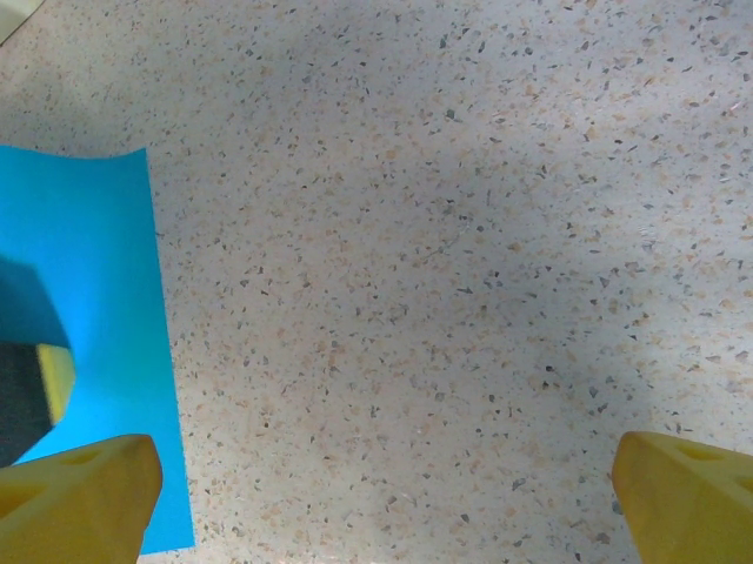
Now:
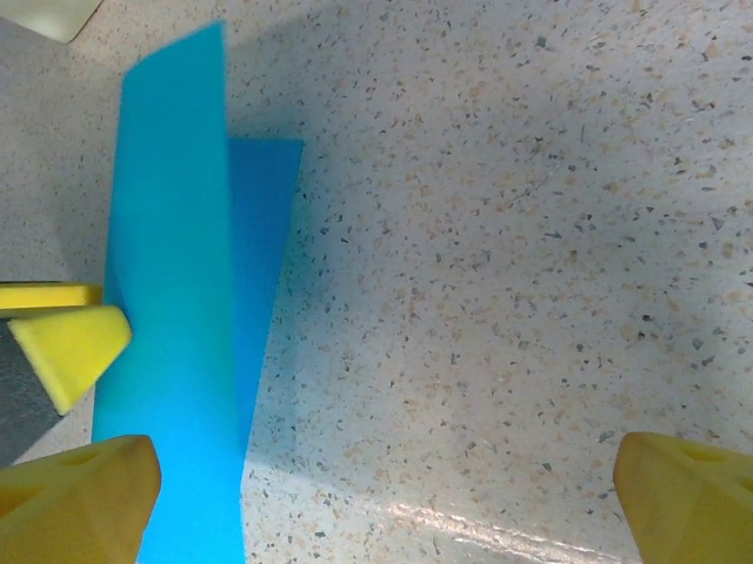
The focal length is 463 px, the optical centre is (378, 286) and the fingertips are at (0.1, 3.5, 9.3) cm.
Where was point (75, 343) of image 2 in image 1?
out of view
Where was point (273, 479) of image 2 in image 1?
[183, 550]
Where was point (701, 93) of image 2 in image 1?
[585, 168]
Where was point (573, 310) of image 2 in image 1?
[485, 362]
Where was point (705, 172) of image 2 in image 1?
[592, 236]
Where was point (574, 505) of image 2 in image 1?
[491, 556]
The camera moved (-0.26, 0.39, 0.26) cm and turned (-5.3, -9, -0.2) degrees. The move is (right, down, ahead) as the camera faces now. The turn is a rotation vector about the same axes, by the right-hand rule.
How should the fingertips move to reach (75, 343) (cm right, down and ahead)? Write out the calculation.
In image 1: out of view, so can't triangulate
Estimated depth ~ 15.4 cm
Right of the camera = (x - centre x) * depth / focal length = (75 - 378) * 15.4 / 463 = -10.1 cm
Down from the camera = (y - centre y) * depth / focal length = (343 - 286) * 15.4 / 463 = 1.9 cm
Offset = (right, down, depth) - fingertips = (-10.1, 1.9, 15.4) - (0.1, 3.5, 9.3) = (-10.2, -1.6, 6.1) cm
Between the fingers? no
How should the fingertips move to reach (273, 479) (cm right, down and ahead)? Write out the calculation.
In image 1: (183, 550)
Lens distortion: small
With the camera's turn undone = (183, 550) rotated by (5.3, 9, 0.2) degrees = (270, 484)
Parallax in y = 484 - 479 = 5 px, too small to triangulate
Estimated depth ~ 21.1 cm
Right of the camera = (x - centre x) * depth / focal length = (273 - 378) * 21.1 / 463 = -4.8 cm
Down from the camera = (y - centre y) * depth / focal length = (479 - 286) * 21.1 / 463 = 8.8 cm
Offset = (right, down, depth) - fingertips = (-4.8, 8.8, 21.1) - (0.1, 3.5, 9.3) = (-4.9, 5.3, 11.8) cm
Between the fingers? no
